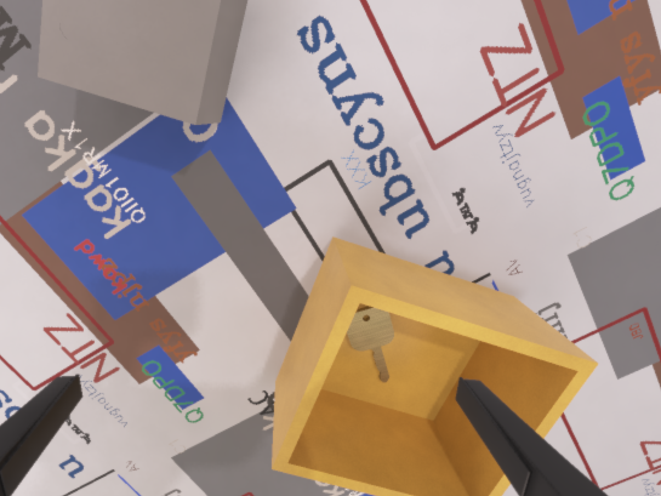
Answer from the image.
Operator: Please say if the bin at (416, 403) is on the left or right of the tool. Tell me briefly.
Robot: Right, I think.
Operator: The block at (144, 36) is on the left or the right of the end effector? Answer in a sentence.
Robot: It's left for the block at (144, 36).
Operator: For a straight-on approach to the point at (266, 114), what lateral and vertical repositioning does the gripper need first in meters? Answer in a sentence.
Robot: Correction is 0.003 metres left and 0.065 metres up.
Operator: The gripper tips — how far from the key at (371, 335) in meters? Tell me briefly.
Robot: 0.135 metres from the fingertips.
Operator: Would you say the point at (80, 420) is left or right of the gripper? Tell me briefly.
Robot: Should be left.
Operator: How far in front of the end effector tip, along its axis, is the block at (144, 36) in meters? Tell me briefly.
Robot: About 0.064 metres.
